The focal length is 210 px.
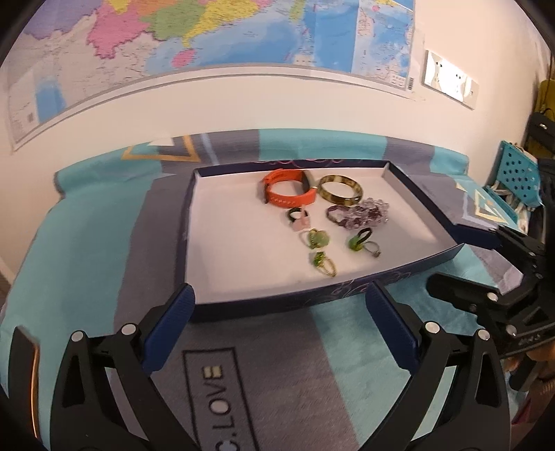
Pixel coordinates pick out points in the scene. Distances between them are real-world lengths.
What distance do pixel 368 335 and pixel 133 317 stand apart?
19.1cm

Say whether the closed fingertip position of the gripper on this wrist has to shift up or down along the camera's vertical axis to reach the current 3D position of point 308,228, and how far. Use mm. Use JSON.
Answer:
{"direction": "up", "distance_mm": 29}

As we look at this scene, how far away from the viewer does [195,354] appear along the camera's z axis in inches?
4.83

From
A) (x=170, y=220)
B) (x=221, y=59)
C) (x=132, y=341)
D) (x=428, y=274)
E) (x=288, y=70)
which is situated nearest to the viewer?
(x=132, y=341)

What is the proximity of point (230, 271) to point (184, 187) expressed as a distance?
0.151 m

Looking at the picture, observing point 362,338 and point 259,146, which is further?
point 259,146

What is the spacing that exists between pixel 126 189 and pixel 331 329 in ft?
1.106

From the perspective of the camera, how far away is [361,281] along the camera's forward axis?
14.7 centimetres

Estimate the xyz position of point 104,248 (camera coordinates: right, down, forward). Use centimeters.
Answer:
(-19.7, 2.9, 18.0)

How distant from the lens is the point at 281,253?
19.5cm

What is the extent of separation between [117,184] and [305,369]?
14.78 inches

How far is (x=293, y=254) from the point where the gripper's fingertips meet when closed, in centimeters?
6.6

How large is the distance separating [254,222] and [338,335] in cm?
13.8

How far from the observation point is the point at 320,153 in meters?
0.355

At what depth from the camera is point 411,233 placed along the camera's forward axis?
0.742 feet

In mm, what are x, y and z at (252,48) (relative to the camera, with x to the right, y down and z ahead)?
(-41, -263, 238)

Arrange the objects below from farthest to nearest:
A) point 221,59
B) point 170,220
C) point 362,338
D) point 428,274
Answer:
point 221,59 > point 170,220 > point 428,274 > point 362,338

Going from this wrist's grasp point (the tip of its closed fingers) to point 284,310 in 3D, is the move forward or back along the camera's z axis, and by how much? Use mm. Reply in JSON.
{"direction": "forward", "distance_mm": 21}

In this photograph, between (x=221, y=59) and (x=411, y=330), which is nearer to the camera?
(x=411, y=330)

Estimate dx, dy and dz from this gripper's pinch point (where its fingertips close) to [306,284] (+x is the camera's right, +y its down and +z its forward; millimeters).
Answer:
(23, 16, 42)

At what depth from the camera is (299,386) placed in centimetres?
11.2

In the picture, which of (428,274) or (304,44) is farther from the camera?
(304,44)

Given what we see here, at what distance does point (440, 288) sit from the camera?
0.332 feet

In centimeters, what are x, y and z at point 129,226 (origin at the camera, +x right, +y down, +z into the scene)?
(-17.7, 0.4, 20.8)

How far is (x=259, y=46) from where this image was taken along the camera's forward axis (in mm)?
238

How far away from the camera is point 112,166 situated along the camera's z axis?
27.8 cm

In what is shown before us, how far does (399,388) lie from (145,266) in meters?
0.241
